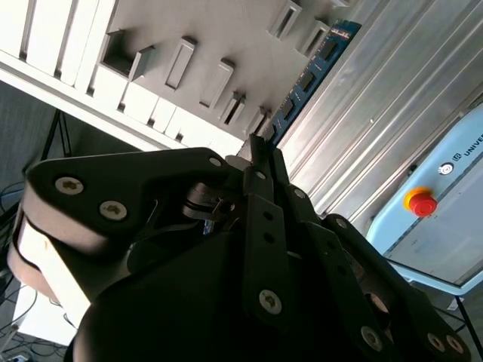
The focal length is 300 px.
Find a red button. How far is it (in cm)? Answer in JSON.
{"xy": [423, 205], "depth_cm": 35.9}
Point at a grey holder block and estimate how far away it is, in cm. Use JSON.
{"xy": [185, 49], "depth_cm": 31.6}
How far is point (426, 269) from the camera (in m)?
0.450
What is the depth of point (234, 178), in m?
0.123
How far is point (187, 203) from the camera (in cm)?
11.2
